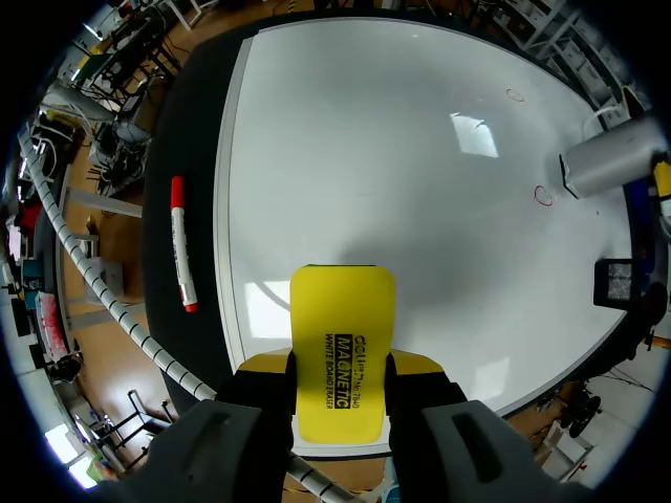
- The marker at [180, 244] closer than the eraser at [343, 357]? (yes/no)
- No.
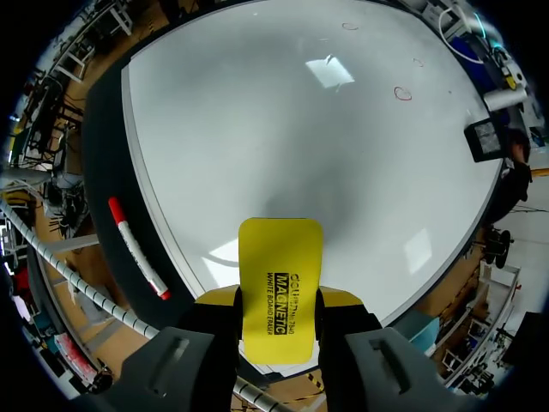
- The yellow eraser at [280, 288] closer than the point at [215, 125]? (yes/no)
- Yes.
